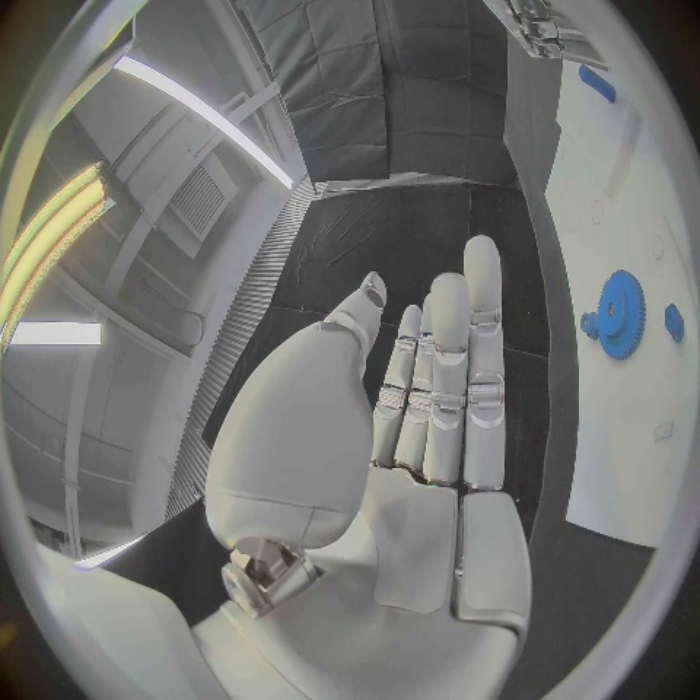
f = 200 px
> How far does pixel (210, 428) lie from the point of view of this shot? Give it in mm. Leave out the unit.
862
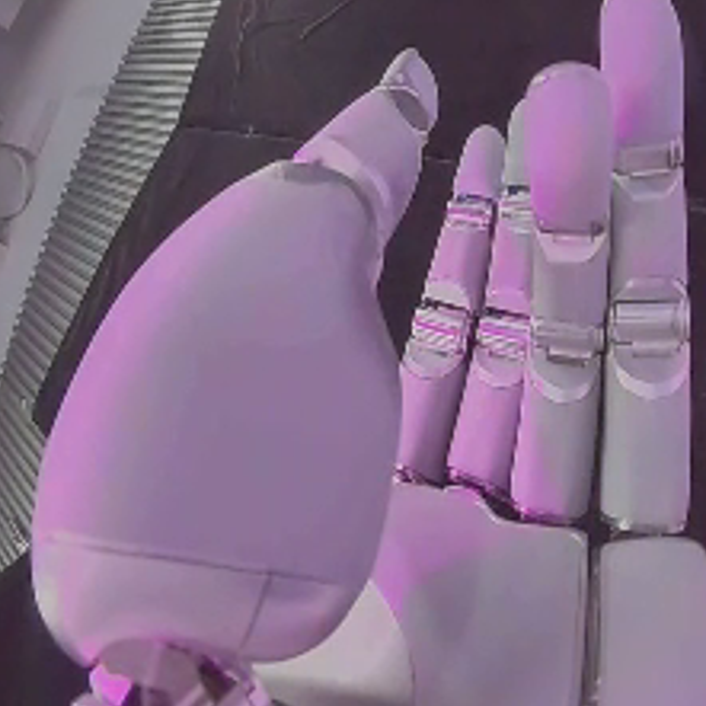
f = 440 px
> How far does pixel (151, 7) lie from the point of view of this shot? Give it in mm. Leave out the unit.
1178
